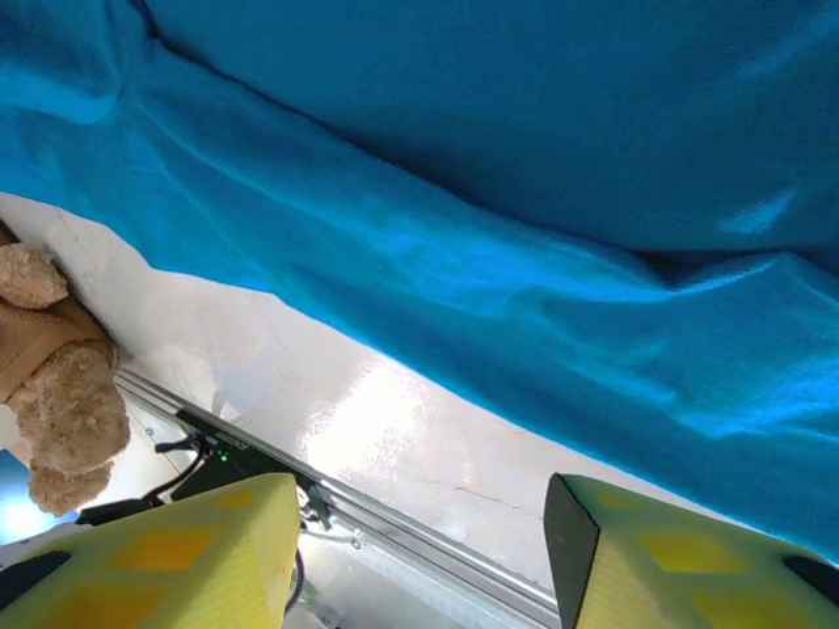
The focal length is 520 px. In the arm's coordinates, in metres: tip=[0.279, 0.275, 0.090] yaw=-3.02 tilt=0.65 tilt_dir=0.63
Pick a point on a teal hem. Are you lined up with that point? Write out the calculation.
Teal hem: at (523, 326)
Where the gripper would land if lowered straight down: (567, 295)
Offset right in the image ~ -0.010 m
Offset up in the image ~ -0.020 m
Image right, in the arm's axes = (cos(yaw), sin(yaw)) = (cos(-3.02), sin(-3.02)) = (-0.993, -0.121)
Image up, in the arm's axes = (-sin(yaw), cos(yaw)) = (0.121, -0.993)
Move = offset right * image right + offset up * image up = -0.010 * (-0.993, -0.121) + (-0.020) * (0.121, -0.993) = (0.008, 0.021) m
Target = tip + move = (0.279, 0.275) + (0.008, 0.021) = (0.287, 0.296) m
Length of the move = sqrt(0.008**2 + 0.021**2) = 0.022 m
Lined up (within 0.02 m)? 0.022 >= 0.02, so no
